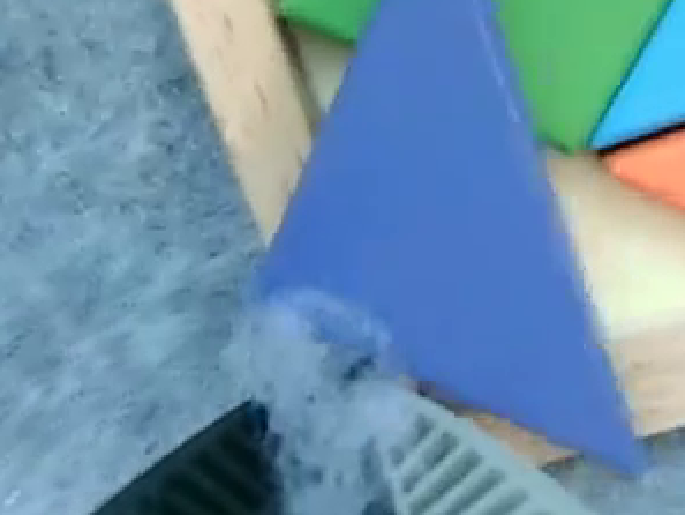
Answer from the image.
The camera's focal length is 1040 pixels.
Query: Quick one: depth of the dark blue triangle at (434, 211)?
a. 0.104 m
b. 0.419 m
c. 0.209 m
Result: a. 0.104 m
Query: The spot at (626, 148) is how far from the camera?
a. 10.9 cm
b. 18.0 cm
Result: a. 10.9 cm
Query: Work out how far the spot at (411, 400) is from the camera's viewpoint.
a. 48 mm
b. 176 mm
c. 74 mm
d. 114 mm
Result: d. 114 mm
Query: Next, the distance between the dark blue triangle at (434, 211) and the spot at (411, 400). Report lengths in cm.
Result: 2.3 cm.
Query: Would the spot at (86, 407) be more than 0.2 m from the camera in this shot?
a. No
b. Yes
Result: a. No
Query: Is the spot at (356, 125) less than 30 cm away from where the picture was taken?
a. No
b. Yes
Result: b. Yes
